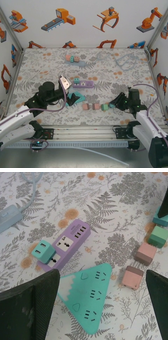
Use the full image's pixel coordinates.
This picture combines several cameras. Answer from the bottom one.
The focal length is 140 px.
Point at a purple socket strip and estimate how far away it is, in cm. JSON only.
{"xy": [68, 241], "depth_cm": 35.2}
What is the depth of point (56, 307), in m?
0.321
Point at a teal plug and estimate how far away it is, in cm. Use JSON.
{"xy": [43, 251], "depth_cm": 29.4}
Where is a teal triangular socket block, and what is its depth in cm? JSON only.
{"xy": [89, 299], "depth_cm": 29.2}
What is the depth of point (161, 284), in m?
0.108
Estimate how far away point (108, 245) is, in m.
0.378
